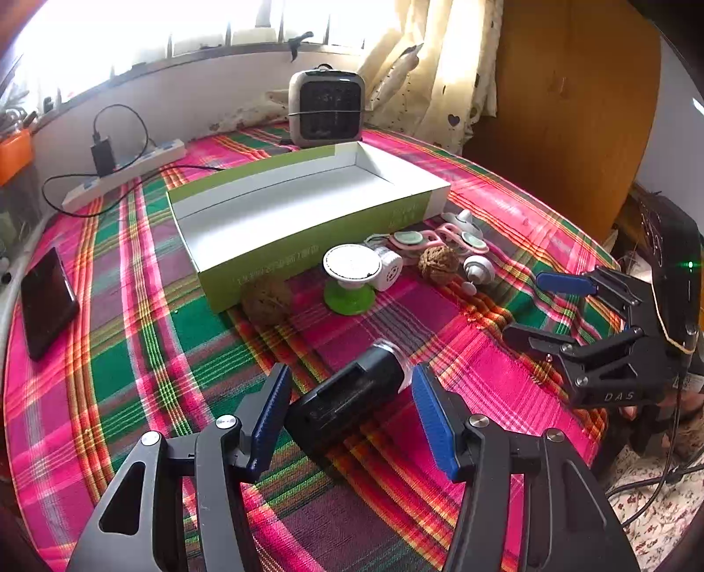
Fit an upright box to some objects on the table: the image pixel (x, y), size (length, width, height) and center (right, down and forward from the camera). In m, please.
1. green and white stand: [351, 267]; [0.031, 0.028, 0.031]; [-0.001, -0.002, 0.166] m

